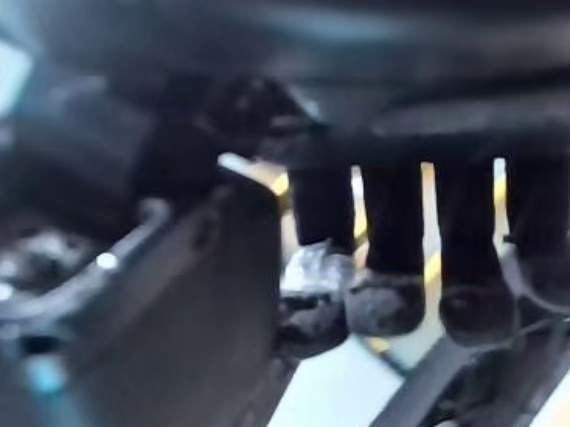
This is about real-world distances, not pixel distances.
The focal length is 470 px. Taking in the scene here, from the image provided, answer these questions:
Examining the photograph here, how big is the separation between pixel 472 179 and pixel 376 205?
0.99 inches

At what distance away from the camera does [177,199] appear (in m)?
0.073

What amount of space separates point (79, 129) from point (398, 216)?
0.073m

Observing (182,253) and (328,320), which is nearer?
(182,253)

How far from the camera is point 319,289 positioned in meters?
0.116

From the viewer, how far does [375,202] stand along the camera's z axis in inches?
4.57

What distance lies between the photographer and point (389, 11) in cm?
4.7

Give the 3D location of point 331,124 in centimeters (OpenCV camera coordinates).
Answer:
(0.6, -1.2, 6.3)

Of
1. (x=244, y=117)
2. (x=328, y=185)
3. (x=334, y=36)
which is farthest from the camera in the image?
(x=328, y=185)

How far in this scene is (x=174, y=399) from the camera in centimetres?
8.2

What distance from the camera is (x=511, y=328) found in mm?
107

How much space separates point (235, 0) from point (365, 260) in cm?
8.4

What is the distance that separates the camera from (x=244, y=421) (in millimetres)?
101

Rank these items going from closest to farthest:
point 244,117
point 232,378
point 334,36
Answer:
point 334,36
point 244,117
point 232,378

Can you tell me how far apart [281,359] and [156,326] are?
42 millimetres

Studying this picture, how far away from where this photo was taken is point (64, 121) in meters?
0.069

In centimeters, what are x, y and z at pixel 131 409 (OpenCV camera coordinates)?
(-2.3, 3.0, 7.5)

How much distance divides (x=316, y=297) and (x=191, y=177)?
0.053 metres

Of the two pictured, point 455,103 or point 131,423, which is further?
point 131,423

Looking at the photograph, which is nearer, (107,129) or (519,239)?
(107,129)

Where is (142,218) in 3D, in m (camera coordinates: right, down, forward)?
(-0.020, 0.001, 0.071)

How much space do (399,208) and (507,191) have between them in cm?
3.1

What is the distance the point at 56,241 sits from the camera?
71 mm
